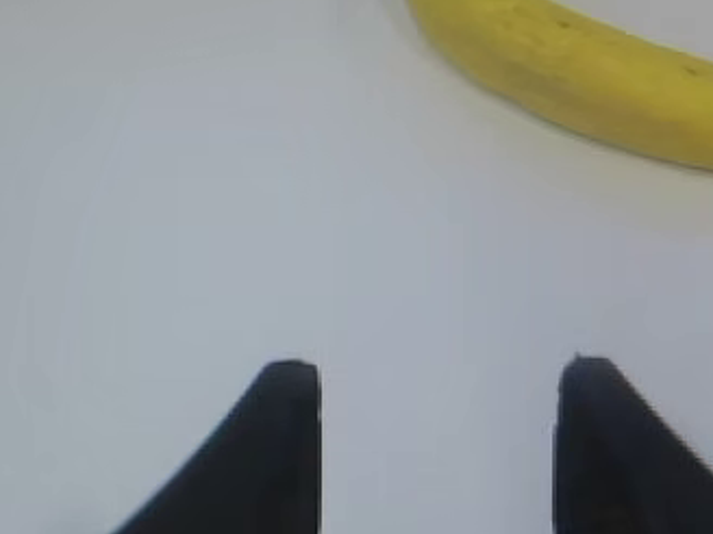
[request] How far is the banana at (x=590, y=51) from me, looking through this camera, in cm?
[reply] 39.3 centimetres
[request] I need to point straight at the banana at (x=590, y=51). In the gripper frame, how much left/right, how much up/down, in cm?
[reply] 5.8 centimetres to the right, then 3.2 centimetres down
